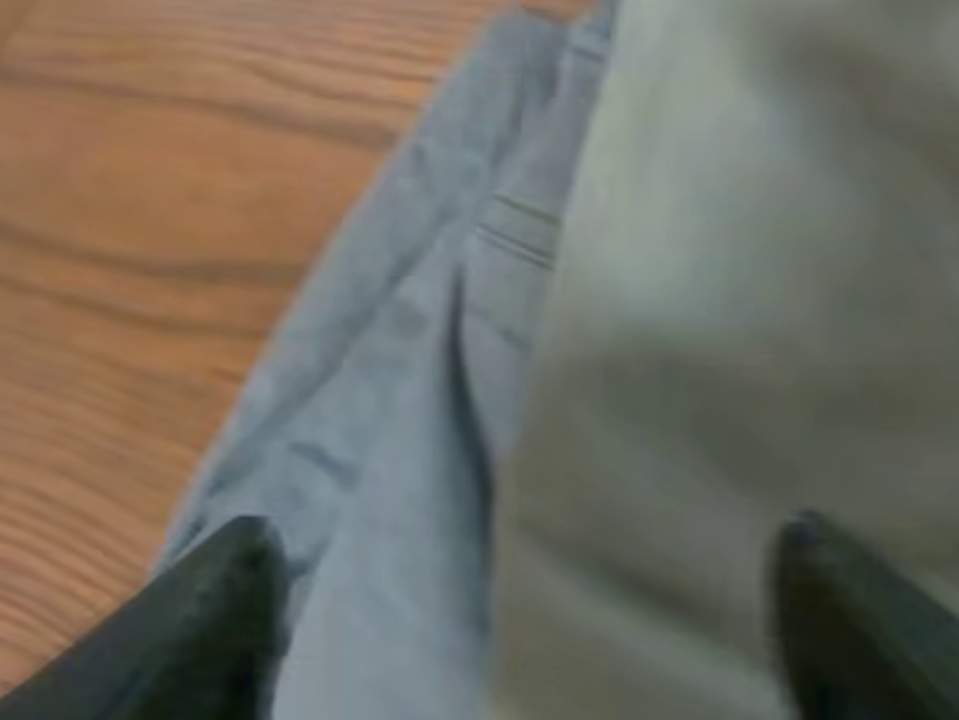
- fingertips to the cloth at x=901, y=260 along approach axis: 8.4cm
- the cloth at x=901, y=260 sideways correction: Right: 7.3cm
